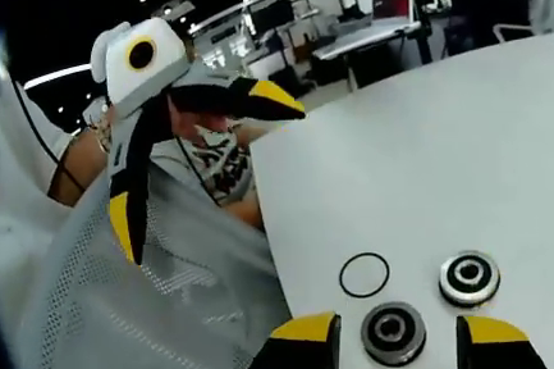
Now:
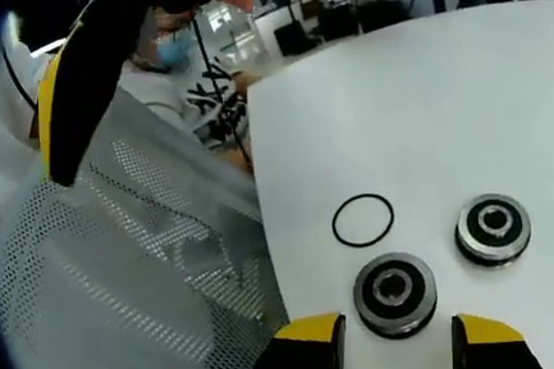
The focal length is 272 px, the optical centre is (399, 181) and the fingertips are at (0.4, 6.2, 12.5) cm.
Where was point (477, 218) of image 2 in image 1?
[455, 272]
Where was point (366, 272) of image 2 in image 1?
[369, 317]
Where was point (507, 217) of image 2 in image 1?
[479, 269]
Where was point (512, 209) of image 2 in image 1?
[483, 262]
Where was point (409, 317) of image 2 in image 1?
[405, 349]
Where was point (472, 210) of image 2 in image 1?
[451, 265]
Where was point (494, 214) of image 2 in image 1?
[468, 267]
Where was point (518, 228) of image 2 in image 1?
[488, 277]
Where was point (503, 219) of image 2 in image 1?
[476, 271]
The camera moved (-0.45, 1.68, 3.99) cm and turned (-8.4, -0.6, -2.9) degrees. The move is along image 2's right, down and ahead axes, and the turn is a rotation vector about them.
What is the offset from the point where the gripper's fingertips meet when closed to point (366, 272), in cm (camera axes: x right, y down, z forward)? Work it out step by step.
Same point in image 1: (369, 317)
Lens distortion: too large to triangulate
Estimated depth ≈ 13.5 cm
Right of the camera ≈ -1.7 cm
Down from the camera ≈ 4.7 cm
Offset = (right, down, depth) − fingertips = (-1.7, 4.7, 13.5) − (0.4, 6.2, 12.5) = (-2.1, -1.5, 1.0) cm
Between the fingers? maybe
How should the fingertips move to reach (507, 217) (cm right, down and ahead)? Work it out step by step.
Same point in image 1: (479, 269)
Lens distortion: small
Without the rotation = (479, 269) rotated by (8.4, 0.6, 2.9) degrees = (476, 231)
Parallax in x = 476 − 507 = -31 px
Pixels from centre = 476 − 399 = 77 px
Depth = (focal length × move right − pixels from centre × move ahead) ÷ parallax = (272 × (-0.45) − 77 × 3.99) ÷ (-31) = (-122.4 − 307.23) ÷ (-31) = -429.63 ÷ (-31) = 13.9 cm
Right of the camera ≈ 5.8 cm
Down from the camera ≈ 1.9 cm
Offset = (right, down, depth) − fingertips = (5.8, 1.9, 13.9) − (0.4, 6.2, 12.5) = (5.4, -4.3, 1.4) cm
Between the fingers? no
